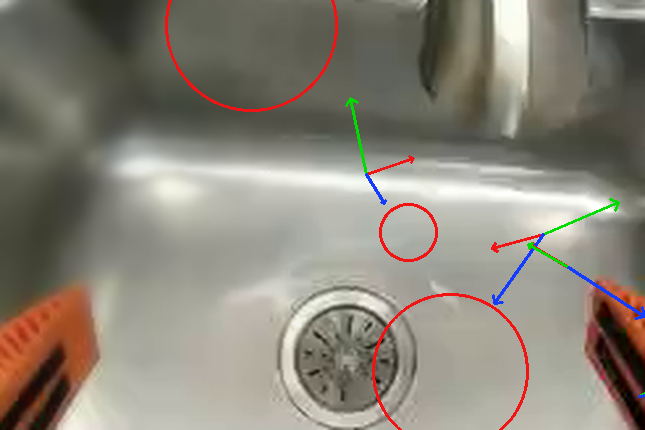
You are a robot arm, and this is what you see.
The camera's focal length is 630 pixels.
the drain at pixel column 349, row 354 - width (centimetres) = 11.4
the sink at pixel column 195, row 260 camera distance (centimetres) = 55.1
